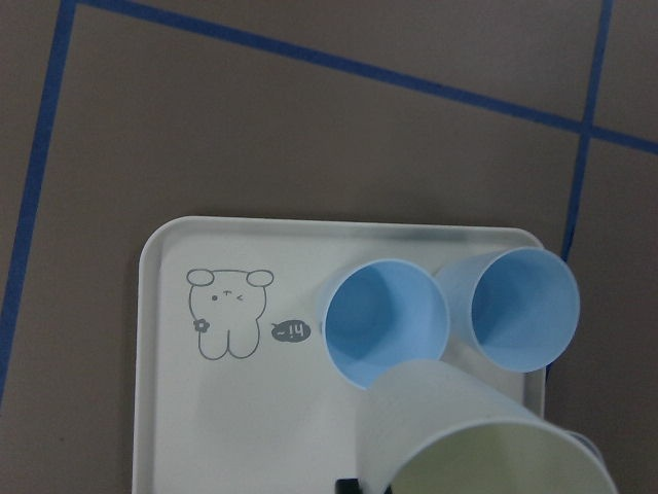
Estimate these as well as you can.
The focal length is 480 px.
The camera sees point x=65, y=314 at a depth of 31.5 centimeters.
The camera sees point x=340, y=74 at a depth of 35.3 centimeters.
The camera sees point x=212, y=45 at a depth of 33.3 centimeters.
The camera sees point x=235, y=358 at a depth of 33.8 centimeters.
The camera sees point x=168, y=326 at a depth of 32.8 centimeters.
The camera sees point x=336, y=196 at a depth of 35.4 centimeters.
